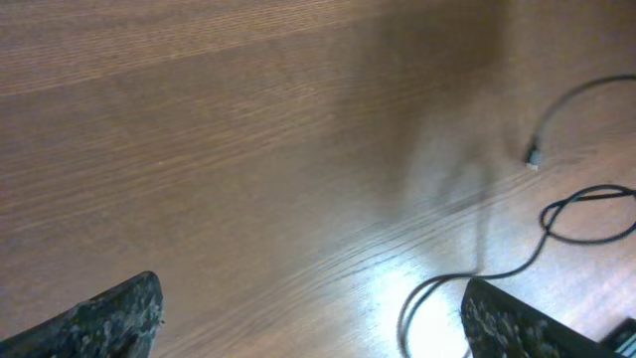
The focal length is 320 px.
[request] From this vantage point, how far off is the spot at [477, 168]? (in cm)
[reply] around 42.4cm
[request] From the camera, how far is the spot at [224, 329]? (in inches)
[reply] around 12.4in
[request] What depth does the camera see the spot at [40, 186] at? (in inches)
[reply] around 10.2in
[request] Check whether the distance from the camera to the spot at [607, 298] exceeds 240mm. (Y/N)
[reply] Y
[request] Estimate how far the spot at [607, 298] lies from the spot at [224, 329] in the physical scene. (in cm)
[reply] around 62.8cm
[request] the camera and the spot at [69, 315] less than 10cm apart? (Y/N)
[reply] Y
